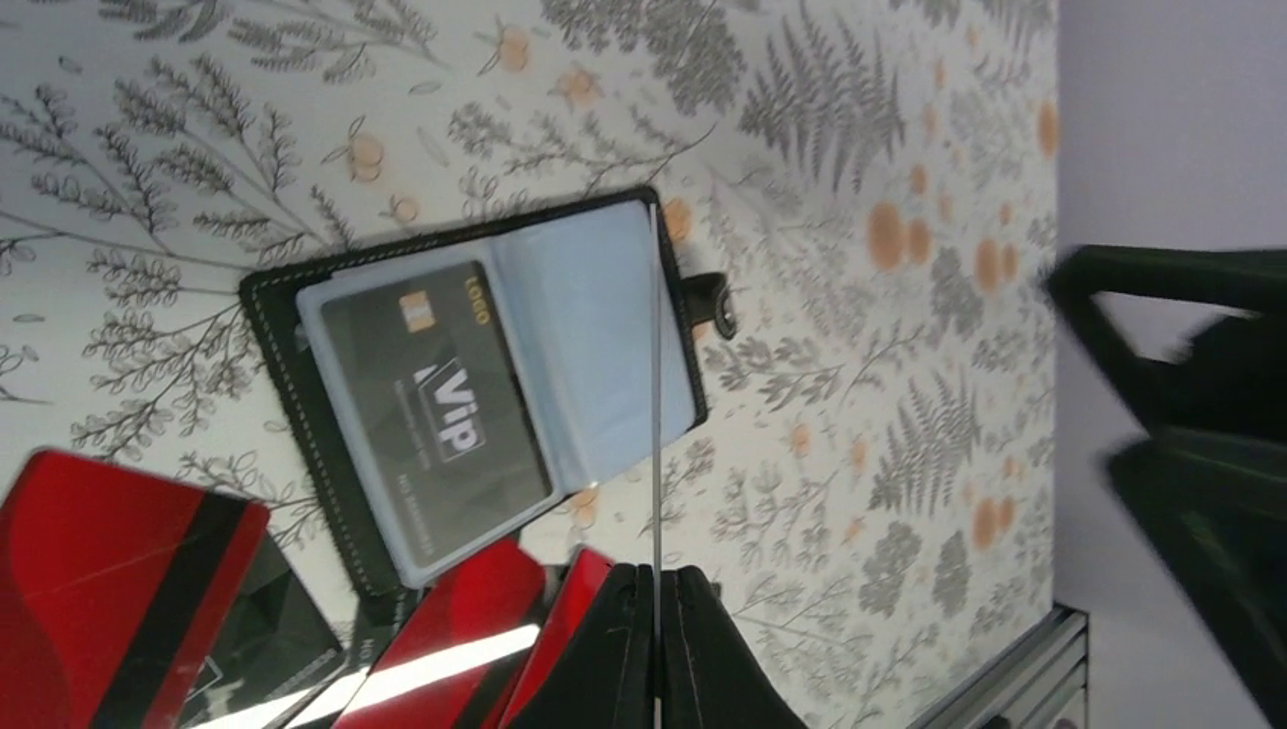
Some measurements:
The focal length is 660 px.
Input: How far apart are the black VIP card @ (x=413, y=330) and the card holder @ (x=270, y=287) in real space, point to point?
Output: 4.0 centimetres or so.
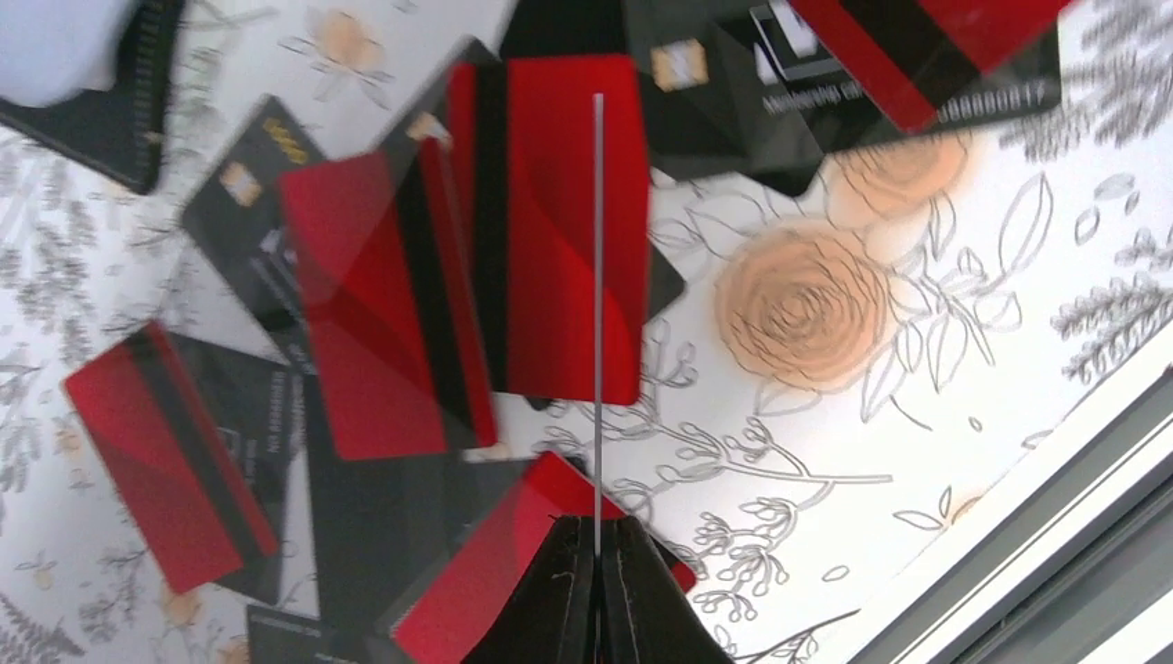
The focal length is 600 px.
Input: How far apart are the red card @ (x=523, y=100) and the black VIP card @ (x=251, y=388) in real space, point to point?
Output: 12.4 centimetres or so.
